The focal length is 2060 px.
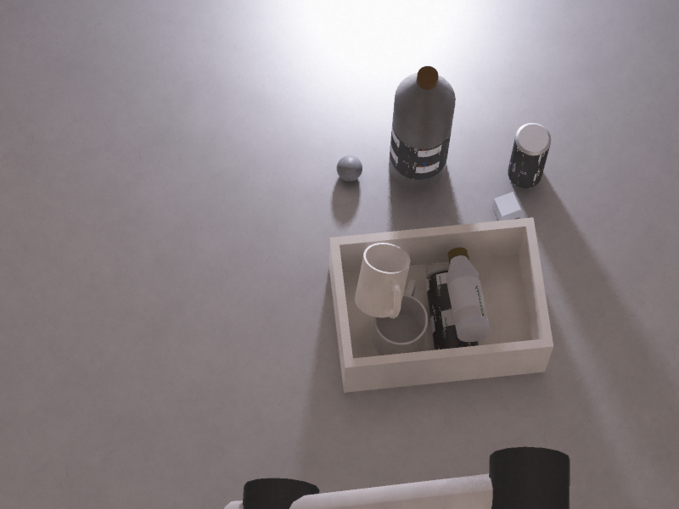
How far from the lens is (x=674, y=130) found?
10.511ft

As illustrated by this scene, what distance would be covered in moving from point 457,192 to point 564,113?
0.712ft

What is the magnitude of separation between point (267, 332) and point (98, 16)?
23.39 inches

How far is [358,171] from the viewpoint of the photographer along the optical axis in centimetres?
313.9

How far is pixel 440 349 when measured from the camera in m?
3.013

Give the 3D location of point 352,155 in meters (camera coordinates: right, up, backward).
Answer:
(0.020, 0.151, -3.152)

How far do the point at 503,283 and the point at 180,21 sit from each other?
0.665m

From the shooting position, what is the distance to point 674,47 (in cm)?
325.5

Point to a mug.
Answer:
(382, 280)

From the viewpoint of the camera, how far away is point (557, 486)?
8.351ft

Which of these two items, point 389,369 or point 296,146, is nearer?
point 389,369

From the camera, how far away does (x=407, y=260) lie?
294.2 cm

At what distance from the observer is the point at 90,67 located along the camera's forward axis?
3.230 meters

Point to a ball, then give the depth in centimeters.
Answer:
(349, 168), 313.3 centimeters

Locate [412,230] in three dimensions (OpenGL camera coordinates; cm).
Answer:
(10.6, 3.5, -301.0)

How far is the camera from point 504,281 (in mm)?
3108

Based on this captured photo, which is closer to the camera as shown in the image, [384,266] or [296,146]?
[384,266]

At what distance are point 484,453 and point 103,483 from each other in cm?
55.5
